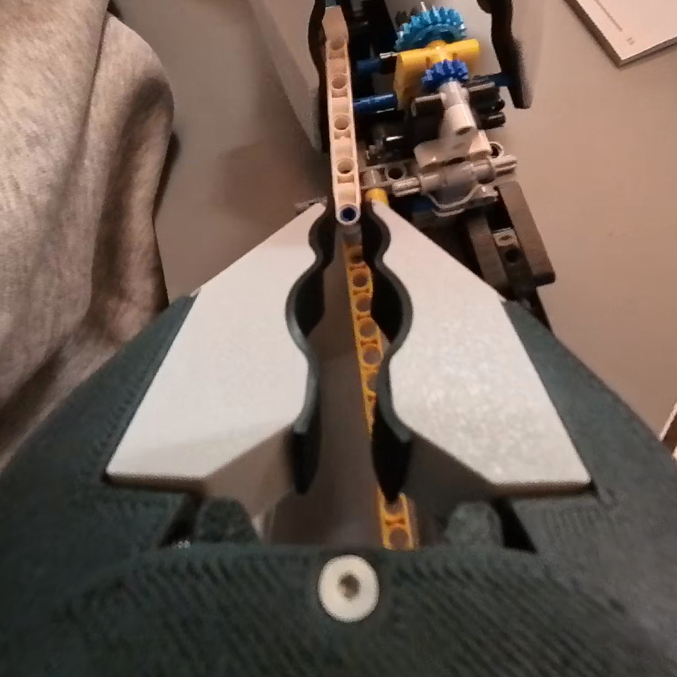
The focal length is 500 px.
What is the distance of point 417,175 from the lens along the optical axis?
0.15 m

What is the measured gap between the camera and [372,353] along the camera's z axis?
0.15m

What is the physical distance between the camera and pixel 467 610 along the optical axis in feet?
0.18

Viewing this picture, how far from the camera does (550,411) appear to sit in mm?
75

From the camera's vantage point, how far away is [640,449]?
7.1 cm

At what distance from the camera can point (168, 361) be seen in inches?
3.29

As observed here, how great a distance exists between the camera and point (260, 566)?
5.7cm

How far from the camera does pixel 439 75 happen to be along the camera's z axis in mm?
132

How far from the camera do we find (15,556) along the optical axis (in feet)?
0.21

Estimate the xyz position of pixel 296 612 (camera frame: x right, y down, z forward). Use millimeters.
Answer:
(-4, 25, 54)
